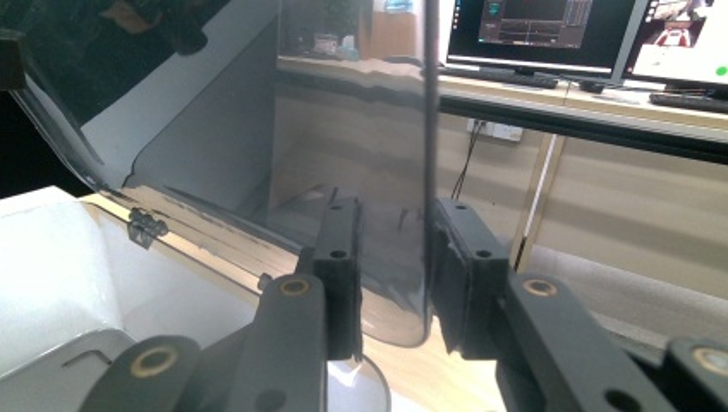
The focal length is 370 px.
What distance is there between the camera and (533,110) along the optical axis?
81.6cm

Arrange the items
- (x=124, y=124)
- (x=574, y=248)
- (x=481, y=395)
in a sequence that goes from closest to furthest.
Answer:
(x=124, y=124), (x=481, y=395), (x=574, y=248)

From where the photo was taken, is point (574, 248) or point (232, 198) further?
point (574, 248)

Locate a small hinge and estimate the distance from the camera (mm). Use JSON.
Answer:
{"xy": [145, 225], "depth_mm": 203}

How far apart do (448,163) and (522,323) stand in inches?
50.31

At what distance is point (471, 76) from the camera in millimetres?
1367

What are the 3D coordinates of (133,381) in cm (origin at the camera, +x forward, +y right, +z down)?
(5.1, -3.1, 2.4)

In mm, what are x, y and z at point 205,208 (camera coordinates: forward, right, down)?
(170, -72, 2)

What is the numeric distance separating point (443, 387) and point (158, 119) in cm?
23.7

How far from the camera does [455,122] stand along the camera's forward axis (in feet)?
4.056

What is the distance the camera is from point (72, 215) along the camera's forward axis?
223 millimetres

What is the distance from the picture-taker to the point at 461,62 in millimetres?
1534

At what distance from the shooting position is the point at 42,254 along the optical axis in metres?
0.220

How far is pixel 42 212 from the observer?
21.4 cm

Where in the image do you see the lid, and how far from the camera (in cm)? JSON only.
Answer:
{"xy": [215, 146], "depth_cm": 14.6}

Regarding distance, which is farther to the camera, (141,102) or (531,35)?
(531,35)

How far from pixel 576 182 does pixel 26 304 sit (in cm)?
127.2

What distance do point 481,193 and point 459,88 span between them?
36.0cm

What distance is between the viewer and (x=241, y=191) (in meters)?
0.148
